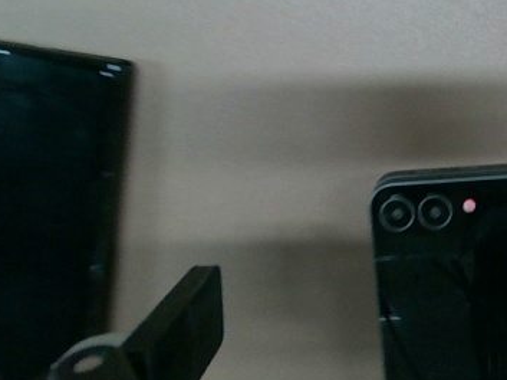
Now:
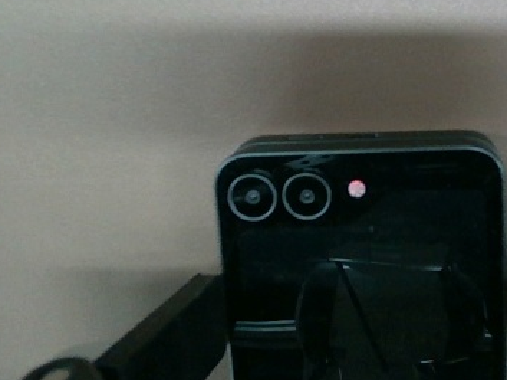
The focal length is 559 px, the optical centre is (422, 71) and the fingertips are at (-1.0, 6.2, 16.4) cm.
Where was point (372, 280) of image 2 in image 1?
[483, 273]
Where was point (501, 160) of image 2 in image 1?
out of view
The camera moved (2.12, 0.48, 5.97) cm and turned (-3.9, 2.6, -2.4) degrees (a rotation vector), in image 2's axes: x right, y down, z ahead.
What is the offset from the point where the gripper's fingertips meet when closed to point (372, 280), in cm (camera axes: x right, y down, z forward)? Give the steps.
Match in image 1: (483, 273)
Lens distortion: small
With the camera's turn undone = (483, 273) rotated by (3.9, -2.6, 2.4) degrees = (449, 232)
Parallax in x = 449 - 372 = 77 px
Pixels from centre = 449 - 422 = 27 px
Depth = (focal length * move right - pixels from centre * move ahead) / parallax = (559 * 2.12 - 27 * 5.97) / 77 = (1185.08 - 161.19) / 77 = 1023.89 / 77 = 13.3 cm
Right of the camera = (x - centre x) * depth / focal length = (372 - 422) * 13.3 / 559 = -1.2 cm
Down from the camera = (y - centre y) * depth / focal length = (280 - 71) * 13.3 / 559 = 5.0 cm
From the fingertips = (right, down, depth) - fingertips = (-1.2, 5.0, 13.3) - (-1.0, 6.2, 16.4) = (-0.2, -1.2, -3.1) cm
If I closed now, would that point be between the fingertips? maybe
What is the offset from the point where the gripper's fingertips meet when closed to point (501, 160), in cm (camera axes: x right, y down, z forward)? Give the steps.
Match in image 1: out of view, so can't triangulate
Depth by eye ~ 14.5 cm
Right of the camera = (x - centre x) * depth / focal length = (501 - 422) * 14.5 / 559 = 2.0 cm
Down from the camera = (y - centre y) * depth / focal length = (160 - 71) * 14.5 / 559 = 2.3 cm
From the fingertips = (right, down, depth) - fingertips = (2.0, 2.3, 14.5) - (-1.0, 6.2, 16.4) = (3.0, -3.9, -1.9) cm
If I closed now, would that point be between the fingertips? no
